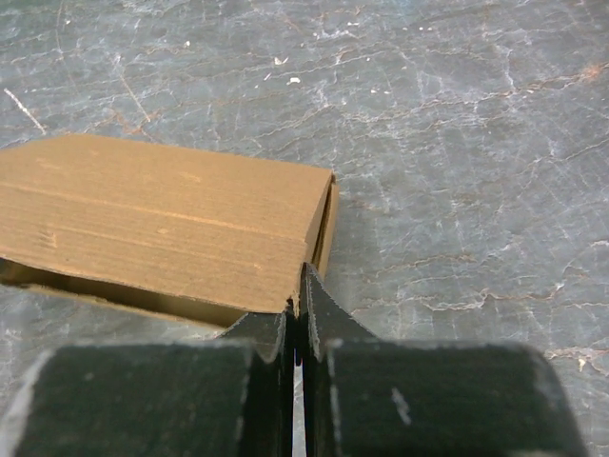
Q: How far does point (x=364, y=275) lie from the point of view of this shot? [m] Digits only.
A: 0.245
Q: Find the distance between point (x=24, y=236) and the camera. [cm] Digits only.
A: 13.7
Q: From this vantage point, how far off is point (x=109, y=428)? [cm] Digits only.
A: 3.0
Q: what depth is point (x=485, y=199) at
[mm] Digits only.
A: 256
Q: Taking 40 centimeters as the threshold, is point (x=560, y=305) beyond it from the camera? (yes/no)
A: No.
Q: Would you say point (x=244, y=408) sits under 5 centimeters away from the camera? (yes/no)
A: Yes.
